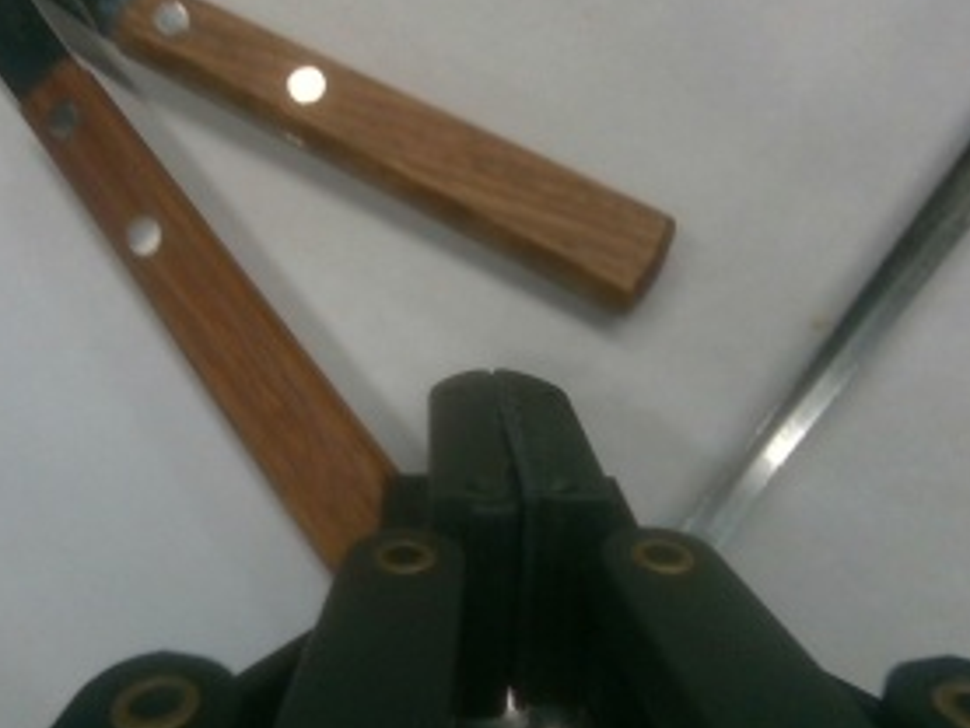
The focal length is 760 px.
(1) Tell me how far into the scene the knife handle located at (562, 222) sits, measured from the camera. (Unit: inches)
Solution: It's about 4.4 inches away.
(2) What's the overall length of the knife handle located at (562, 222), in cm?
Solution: 9.7 centimetres.
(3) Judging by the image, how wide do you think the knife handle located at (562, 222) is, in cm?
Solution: Maybe 1.4 centimetres.
